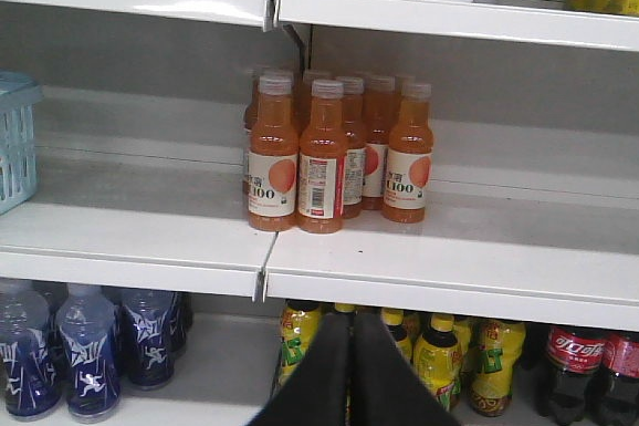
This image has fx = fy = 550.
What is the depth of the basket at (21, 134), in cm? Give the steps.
Physical span: about 16.8 cm
Edge pixels: (21, 74), (21, 203)
Span in pixels = 203 - 74 = 129 px
Distance from the camera = focal length * physical span / span in pixels = 550 * 16.8 / 129 = 71.6 cm
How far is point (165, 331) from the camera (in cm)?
85.1
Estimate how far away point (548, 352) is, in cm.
84.0
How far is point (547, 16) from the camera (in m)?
0.51
